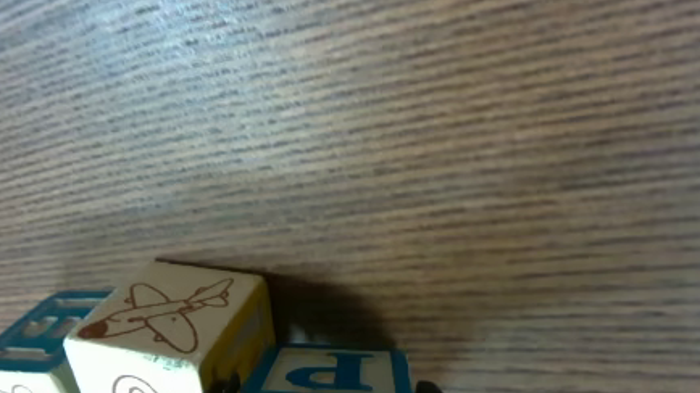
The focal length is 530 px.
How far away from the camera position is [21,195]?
4.92 inches

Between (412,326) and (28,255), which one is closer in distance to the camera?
(412,326)

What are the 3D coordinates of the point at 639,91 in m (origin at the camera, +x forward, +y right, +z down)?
(0.080, 0.043, -0.016)

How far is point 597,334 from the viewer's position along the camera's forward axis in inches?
3.88

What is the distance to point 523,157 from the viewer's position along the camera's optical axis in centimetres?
8.9

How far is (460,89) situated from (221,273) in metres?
0.064

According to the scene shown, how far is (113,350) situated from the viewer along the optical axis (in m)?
0.093

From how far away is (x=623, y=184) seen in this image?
0.086 m

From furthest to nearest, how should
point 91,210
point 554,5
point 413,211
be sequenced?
point 91,210 → point 413,211 → point 554,5

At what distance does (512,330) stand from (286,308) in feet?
0.158

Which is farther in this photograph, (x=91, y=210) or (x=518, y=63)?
(x=91, y=210)

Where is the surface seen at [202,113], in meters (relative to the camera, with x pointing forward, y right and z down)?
(0.101, -0.029, -0.016)

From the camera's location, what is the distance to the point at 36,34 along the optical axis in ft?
0.341

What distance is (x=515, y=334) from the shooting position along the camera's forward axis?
103 mm

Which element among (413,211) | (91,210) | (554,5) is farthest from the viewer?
(91,210)

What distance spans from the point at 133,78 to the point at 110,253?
0.154 ft

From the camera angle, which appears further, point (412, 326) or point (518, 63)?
point (412, 326)

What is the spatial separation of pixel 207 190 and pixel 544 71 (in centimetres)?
6.8

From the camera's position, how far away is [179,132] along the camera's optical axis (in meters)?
0.105

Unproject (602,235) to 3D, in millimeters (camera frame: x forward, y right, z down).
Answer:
(90, 43, 7)

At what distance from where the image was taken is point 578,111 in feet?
0.273

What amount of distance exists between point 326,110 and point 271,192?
0.070ft
